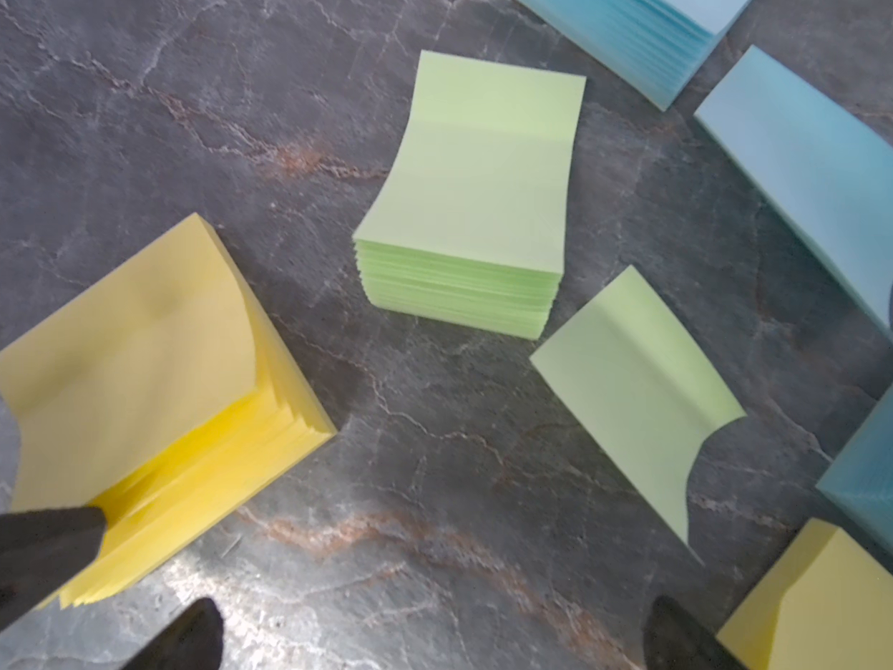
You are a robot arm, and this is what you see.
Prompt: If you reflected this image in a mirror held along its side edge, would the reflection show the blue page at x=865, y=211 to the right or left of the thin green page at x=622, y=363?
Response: Left.

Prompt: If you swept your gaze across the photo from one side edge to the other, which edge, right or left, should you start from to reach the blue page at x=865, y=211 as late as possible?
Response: Left.

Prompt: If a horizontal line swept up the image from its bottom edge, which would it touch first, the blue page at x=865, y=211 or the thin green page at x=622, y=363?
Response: The thin green page.

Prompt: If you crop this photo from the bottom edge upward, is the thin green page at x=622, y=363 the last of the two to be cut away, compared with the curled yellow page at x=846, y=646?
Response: Yes.

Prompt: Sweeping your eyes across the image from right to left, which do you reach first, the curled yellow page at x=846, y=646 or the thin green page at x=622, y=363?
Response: The curled yellow page.

